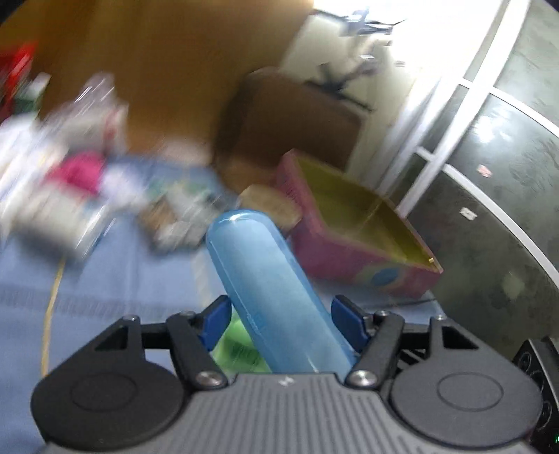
What's the distance between the surface at column 258, row 134 and the surface at column 456, row 393, in centimetres? Return JSON.
Answer: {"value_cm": 53.5}
How far away does the surface at column 190, row 93 sit from the point where this was shot, in centimetres? Return JSON.
Answer: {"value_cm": 41.6}
the camera and the surface at column 258, row 134 less than 94 centimetres apart? Return JSON.
Answer: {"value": true}
Now find how far the surface at column 473, row 71 is from the surface at column 188, row 293. [centimetres] Return JSON.
Answer: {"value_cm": 85.3}
How far away from the viewer does the surface at column 456, row 393 sit, in centimetres? Return JSON.
Answer: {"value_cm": 4.5}
How do the surface at column 183, row 181 and the surface at column 473, row 71 compare, which is closer to the camera? Return JSON.
Answer: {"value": "surface at column 183, row 181"}
What's the camera's distance to the surface at column 188, row 293, in centimetres? Return JSON.
Answer: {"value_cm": 24.3}
